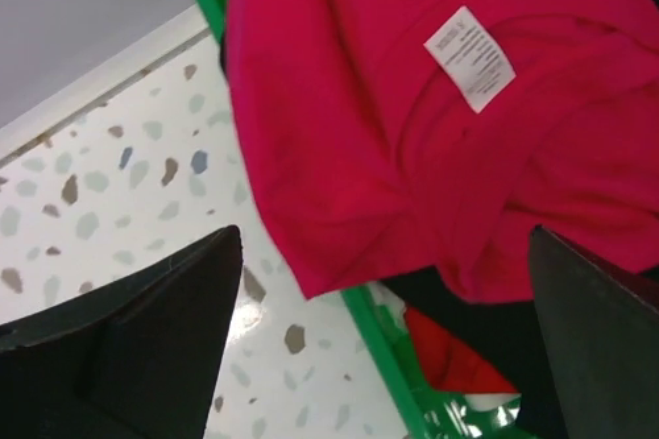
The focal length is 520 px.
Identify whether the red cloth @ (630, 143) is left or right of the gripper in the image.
right
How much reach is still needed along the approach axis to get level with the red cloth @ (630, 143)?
9.0 centimetres
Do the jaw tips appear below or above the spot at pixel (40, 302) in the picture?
above
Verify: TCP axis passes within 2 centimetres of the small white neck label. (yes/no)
no
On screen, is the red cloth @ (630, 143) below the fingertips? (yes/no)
no
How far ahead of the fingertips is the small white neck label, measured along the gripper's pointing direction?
9.9 centimetres
